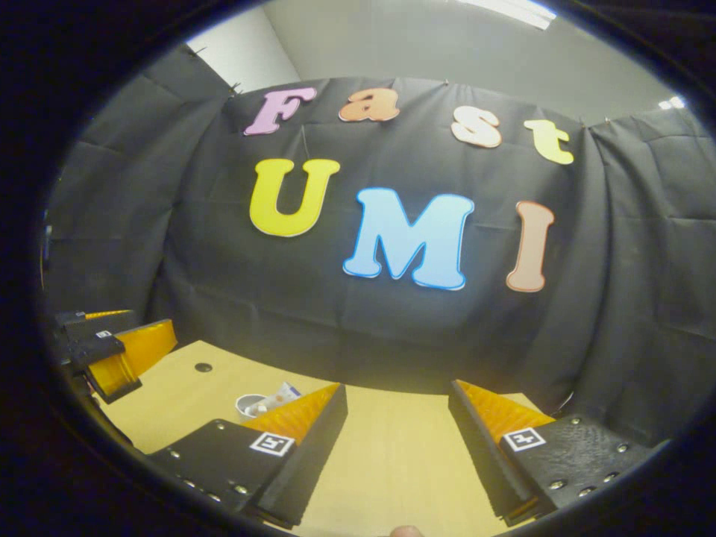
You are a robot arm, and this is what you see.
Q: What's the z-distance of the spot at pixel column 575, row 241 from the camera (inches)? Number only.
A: 21.6
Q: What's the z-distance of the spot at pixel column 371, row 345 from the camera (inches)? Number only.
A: 26.3
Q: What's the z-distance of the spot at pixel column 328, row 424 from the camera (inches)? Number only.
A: 3.9
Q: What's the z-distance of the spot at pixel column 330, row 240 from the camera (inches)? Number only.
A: 28.5
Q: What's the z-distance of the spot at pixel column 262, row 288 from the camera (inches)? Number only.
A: 29.8
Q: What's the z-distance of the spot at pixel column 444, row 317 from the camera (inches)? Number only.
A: 24.8
